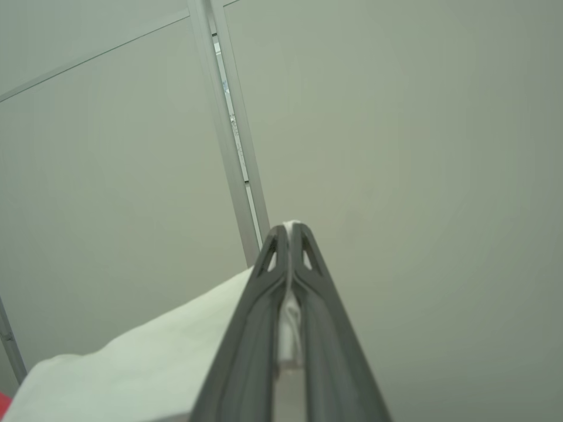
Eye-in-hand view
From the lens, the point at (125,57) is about 70.5 cm away.
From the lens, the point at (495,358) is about 61.7 cm away.
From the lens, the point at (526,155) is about 54.8 cm away.
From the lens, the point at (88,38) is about 71.4 cm away.
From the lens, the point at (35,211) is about 83.9 cm away.
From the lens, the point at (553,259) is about 56.2 cm away.
